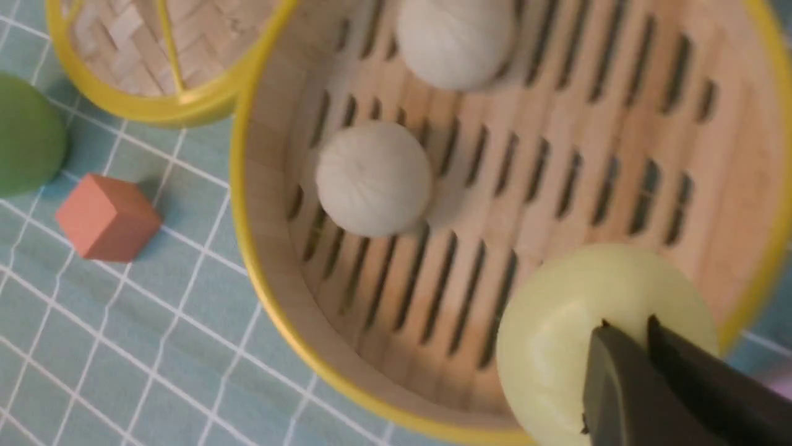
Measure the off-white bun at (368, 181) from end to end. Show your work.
True span ≈ 4.9 cm
Endpoints: (318, 196), (429, 165)
Apparent span = √((429 - 318)² + (196 - 165)²) = 115 px
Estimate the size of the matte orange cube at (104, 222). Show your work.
True span ≈ 5.4 cm
Endpoints: (78, 253), (136, 185)
Apparent span = √((136 - 78)² + (253 - 185)²) = 89 px
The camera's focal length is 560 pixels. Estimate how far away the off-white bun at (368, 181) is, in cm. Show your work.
Depth = focal length × true span / apparent span = 560 × 4.9 / 115 = 23.9 cm
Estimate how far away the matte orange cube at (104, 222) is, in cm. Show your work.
Depth = focal length × true span / apparent span = 560 × 5.4 / 89 = 34.0 cm
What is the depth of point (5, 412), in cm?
39.5
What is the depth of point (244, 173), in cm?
26.4
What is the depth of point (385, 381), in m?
0.241
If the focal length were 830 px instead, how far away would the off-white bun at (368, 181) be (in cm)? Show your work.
Depth = focal length × true span / apparent span = 830 × 4.9 / 115 = 35.4 cm
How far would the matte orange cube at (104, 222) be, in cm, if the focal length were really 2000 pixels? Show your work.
Depth = focal length × true span / apparent span = 2000 × 5.4 / 89 = 121.3 cm
